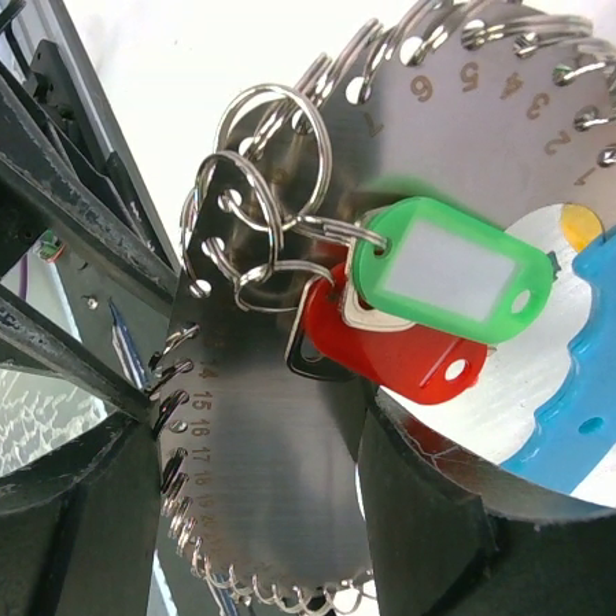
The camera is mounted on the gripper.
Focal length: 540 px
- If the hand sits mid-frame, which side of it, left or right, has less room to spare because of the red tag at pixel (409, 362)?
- right
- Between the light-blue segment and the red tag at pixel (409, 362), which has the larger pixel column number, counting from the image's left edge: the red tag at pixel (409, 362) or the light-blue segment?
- the light-blue segment
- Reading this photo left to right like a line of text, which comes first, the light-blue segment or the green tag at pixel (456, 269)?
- the green tag
